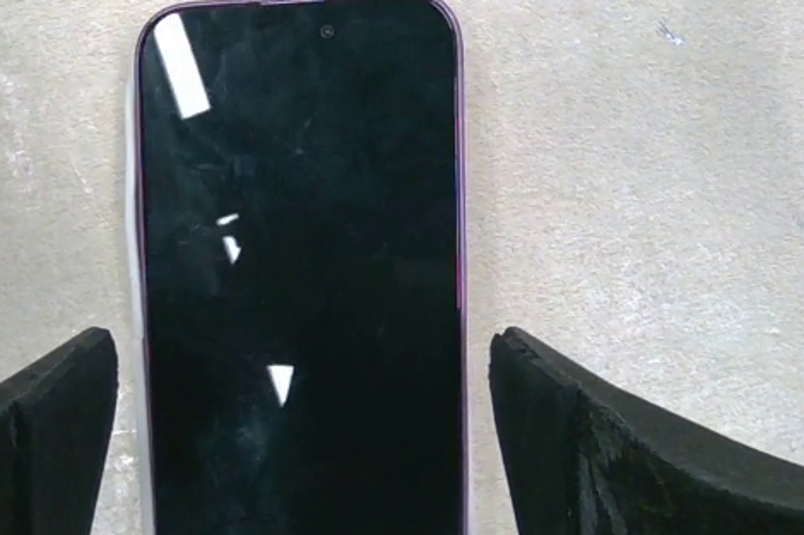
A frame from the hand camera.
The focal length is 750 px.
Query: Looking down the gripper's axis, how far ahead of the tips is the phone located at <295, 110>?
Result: 44 mm
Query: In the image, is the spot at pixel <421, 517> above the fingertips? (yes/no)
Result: no
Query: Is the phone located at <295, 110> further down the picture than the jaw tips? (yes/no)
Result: no
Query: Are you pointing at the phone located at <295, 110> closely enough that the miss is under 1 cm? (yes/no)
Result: no
